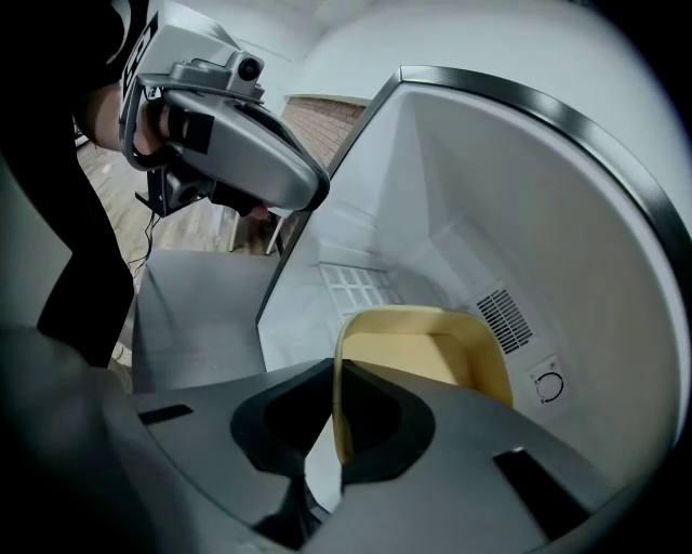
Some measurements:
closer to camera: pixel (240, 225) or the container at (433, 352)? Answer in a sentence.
Depth-wise, of pixel (240, 225) and the container at (433, 352), the nearer is the container at (433, 352).
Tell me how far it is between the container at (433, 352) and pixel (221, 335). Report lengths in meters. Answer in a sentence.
The container at (433, 352) and pixel (221, 335) are 0.400 m apart.
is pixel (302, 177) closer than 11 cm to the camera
yes
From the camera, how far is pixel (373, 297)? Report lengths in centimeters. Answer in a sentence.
From the lens, pixel (373, 297) is about 24.5 cm away.
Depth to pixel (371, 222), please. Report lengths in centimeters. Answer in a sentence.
Pixel (371, 222) sits 18.6 cm from the camera.
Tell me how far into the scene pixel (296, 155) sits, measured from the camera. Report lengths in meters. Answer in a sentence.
Pixel (296, 155) lies at roughly 0.066 m from the camera.
